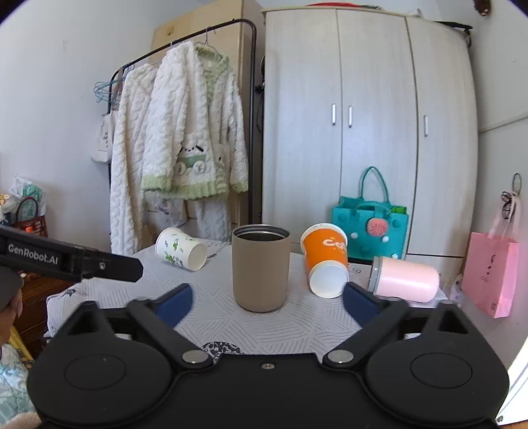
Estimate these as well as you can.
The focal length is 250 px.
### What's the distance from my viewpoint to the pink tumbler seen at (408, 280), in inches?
12.4 in

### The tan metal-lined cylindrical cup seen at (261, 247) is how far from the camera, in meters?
0.283 m

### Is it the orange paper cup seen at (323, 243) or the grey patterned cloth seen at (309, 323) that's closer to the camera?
the grey patterned cloth

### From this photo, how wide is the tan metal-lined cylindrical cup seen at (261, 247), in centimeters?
7.2 cm

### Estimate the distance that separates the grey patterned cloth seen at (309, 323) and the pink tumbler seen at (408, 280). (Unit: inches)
6.5 in

